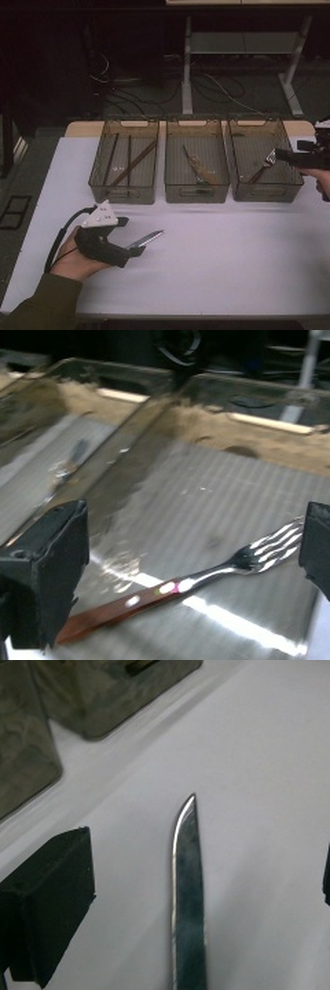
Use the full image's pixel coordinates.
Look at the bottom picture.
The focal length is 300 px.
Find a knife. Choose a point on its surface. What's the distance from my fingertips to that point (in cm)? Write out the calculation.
Where the fingertips would meet: at (208, 844), depth ≈ 11.4 cm
Knife: at (187, 901), depth ≈ 14.5 cm
Ahead = object depth - fingertip depth = 14.5 - 11.4 = 3.1 cm
Right of the fingertips ≈ -0.7 cm
Down from the fingertips ≈ 2.9 cm
Total distance = √(ahead² + right² + down²) = √(3.1² + (-0.7)² + 2.9²) = 4.3 cm
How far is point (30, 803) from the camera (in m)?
0.172
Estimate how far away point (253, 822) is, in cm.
17.7
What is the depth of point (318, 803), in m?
0.190
